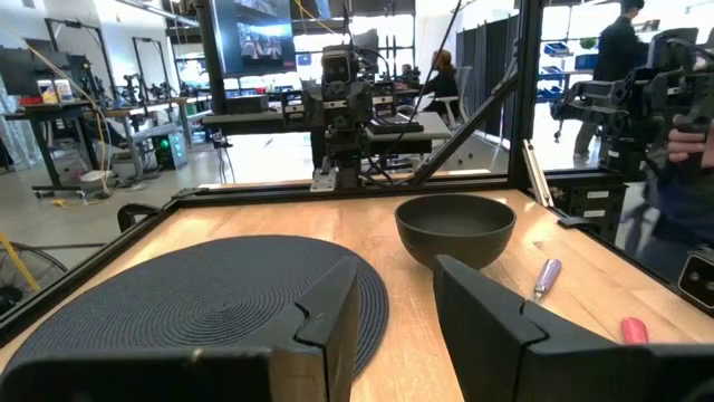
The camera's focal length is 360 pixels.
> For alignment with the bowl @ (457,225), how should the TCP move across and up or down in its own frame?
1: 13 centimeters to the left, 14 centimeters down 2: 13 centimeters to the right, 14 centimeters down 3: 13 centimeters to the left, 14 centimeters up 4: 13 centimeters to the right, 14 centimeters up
2
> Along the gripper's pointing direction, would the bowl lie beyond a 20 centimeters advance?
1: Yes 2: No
1
